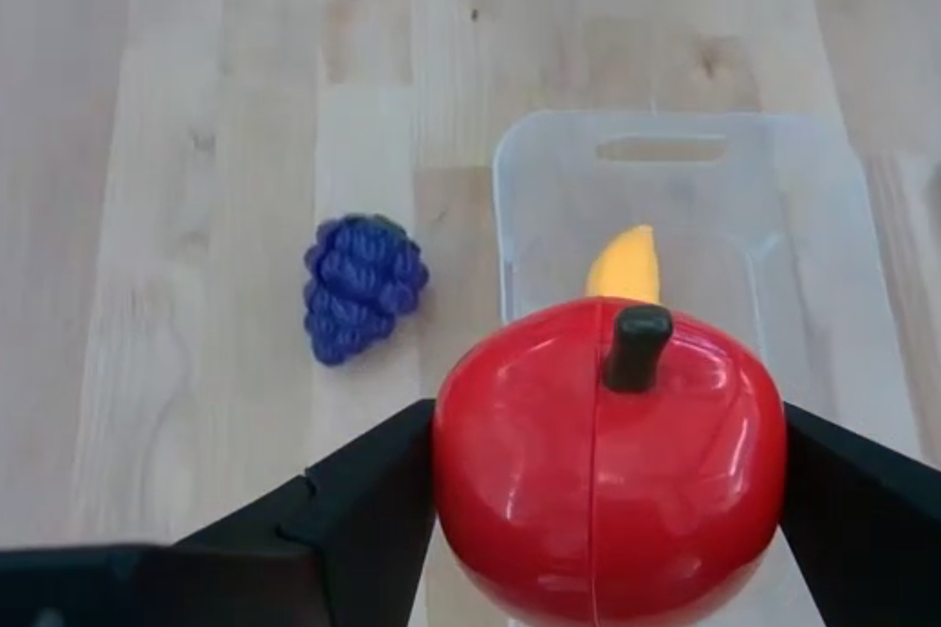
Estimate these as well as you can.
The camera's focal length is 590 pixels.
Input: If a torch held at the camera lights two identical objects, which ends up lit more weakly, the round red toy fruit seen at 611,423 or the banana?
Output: the banana
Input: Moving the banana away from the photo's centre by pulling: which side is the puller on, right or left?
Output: right
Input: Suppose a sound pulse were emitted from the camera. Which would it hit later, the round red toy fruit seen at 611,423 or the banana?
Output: the banana
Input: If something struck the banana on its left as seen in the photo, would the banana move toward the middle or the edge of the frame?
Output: the edge
